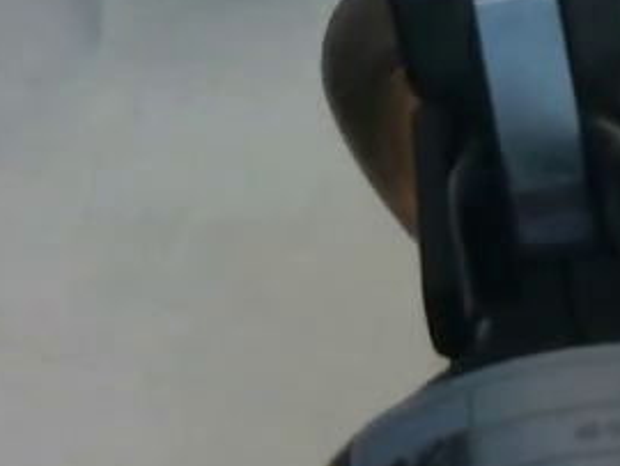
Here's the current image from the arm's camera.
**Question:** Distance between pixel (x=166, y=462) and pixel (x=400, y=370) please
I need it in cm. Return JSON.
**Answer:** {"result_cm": 10.0}

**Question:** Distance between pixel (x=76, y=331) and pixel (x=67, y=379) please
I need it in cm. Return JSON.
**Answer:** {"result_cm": 3.0}

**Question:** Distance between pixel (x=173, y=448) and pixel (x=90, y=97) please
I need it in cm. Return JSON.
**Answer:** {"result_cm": 20.0}

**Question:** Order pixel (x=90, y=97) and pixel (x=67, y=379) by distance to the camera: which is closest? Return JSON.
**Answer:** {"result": "pixel (x=90, y=97)"}

